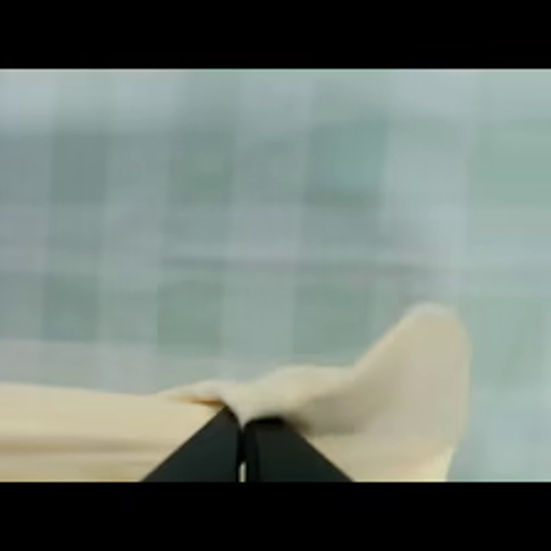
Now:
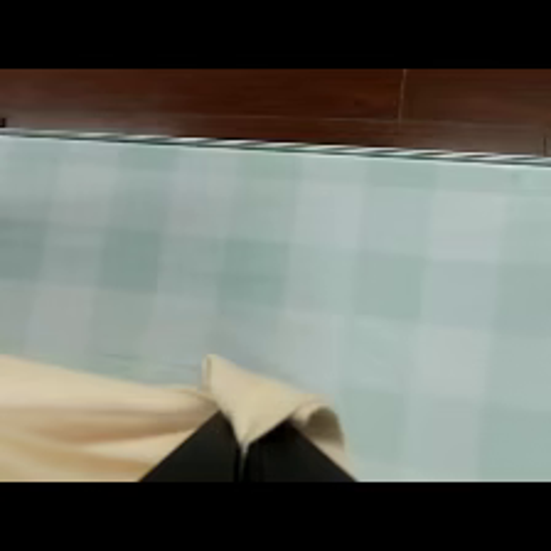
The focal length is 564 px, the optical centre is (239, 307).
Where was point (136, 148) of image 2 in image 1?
out of view
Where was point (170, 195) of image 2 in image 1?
out of view
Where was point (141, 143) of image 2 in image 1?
out of view
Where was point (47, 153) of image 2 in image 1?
out of view
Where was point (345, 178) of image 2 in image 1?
out of view
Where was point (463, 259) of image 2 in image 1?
out of view
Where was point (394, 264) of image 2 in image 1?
out of view
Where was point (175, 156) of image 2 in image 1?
out of view
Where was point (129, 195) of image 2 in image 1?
out of view
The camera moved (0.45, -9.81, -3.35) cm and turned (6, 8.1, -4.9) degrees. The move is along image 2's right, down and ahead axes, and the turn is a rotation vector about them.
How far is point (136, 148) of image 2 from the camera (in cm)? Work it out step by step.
Match in image 1: out of view, so can't triangulate
Estimated depth ≈ 35.8 cm
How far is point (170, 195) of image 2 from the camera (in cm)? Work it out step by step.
Match in image 1: out of view, so can't triangulate
Estimated depth ≈ 35.1 cm
